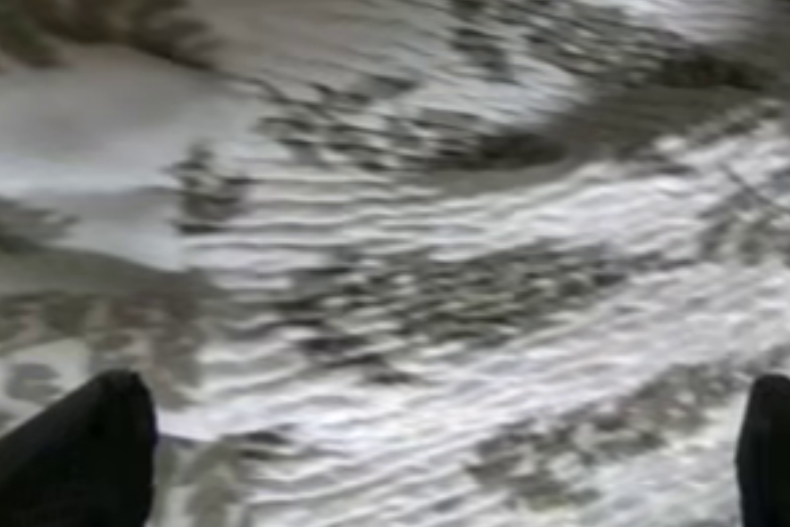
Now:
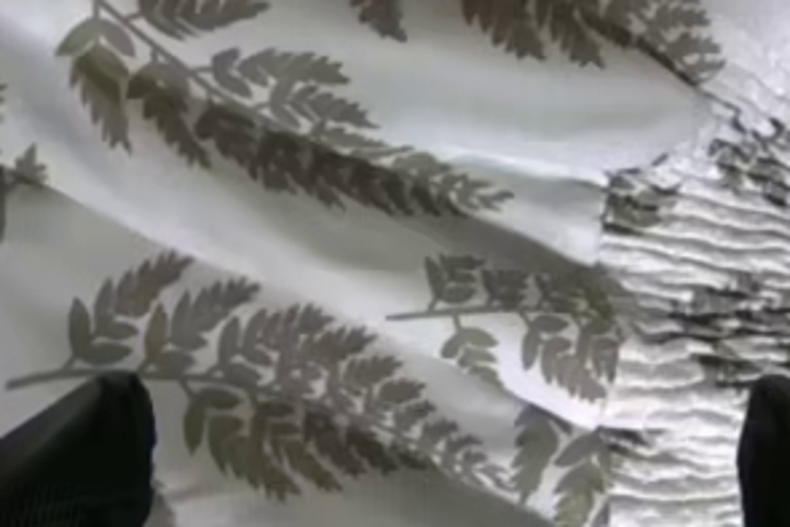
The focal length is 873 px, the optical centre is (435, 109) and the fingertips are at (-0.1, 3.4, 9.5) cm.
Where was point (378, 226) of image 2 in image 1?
out of view
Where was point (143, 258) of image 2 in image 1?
out of view
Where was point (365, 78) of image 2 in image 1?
out of view
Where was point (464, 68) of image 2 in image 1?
out of view
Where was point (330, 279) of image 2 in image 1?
out of view
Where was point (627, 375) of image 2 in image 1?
[219, 377]
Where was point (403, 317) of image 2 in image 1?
out of view
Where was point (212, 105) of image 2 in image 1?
out of view
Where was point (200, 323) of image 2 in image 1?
out of view
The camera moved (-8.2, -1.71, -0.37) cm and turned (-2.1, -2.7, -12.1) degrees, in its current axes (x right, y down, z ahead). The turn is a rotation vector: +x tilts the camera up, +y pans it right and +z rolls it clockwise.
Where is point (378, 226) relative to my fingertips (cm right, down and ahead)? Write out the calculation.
In image 1: out of view, so can't triangulate
Depth by eye ≈ 17.3 cm
Right of the camera = (x - centre x) · depth / focal length = (378 - 435) · 17.3 / 873 = -1.1 cm
Down from the camera = (y - centre y) · depth / focal length = (226 - 109) · 17.3 / 873 = 2.3 cm
From the fingertips = (right, down, depth) - fingertips = (-1.1, 2.3, 17.3) - (-0.1, 3.4, 9.5) = (-1.0, -1.1, 7.8) cm
Between the fingers? no
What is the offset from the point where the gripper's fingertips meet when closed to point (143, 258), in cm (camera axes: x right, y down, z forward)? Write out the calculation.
In image 1: out of view, so can't triangulate
Depth by eye ≈ 17.4 cm
Right of the camera = (x - centre x) · depth / focal length = (143 - 435) · 17.4 / 873 = -5.8 cm
Down from the camera = (y - centre y) · depth / focal length = (258 - 109) · 17.4 / 873 = 3.0 cm
From the fingertips = (right, down, depth) - fingertips = (-5.8, 3.0, 17.4) - (-0.1, 3.4, 9.5) = (-5.7, -0.4, 7.9) cm
Between the fingers? no
